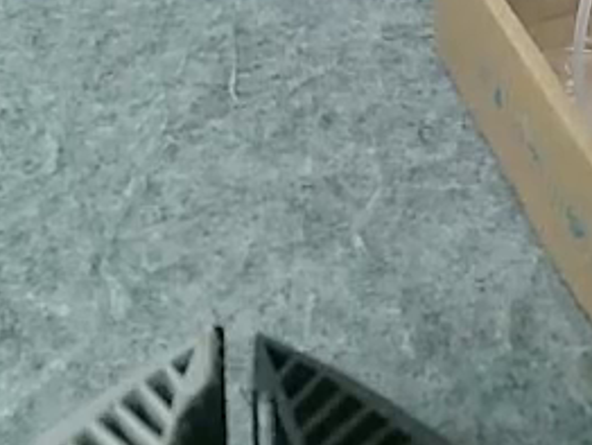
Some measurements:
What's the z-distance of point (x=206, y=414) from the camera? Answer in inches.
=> 4.8 in
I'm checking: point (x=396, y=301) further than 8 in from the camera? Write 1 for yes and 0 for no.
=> 1
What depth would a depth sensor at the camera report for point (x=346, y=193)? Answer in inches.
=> 11.7 in
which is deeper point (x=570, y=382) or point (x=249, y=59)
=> point (x=249, y=59)
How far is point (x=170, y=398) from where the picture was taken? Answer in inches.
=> 4.7 in
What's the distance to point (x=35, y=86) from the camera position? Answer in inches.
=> 12.8 in
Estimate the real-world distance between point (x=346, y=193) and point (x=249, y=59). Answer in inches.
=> 2.4 in
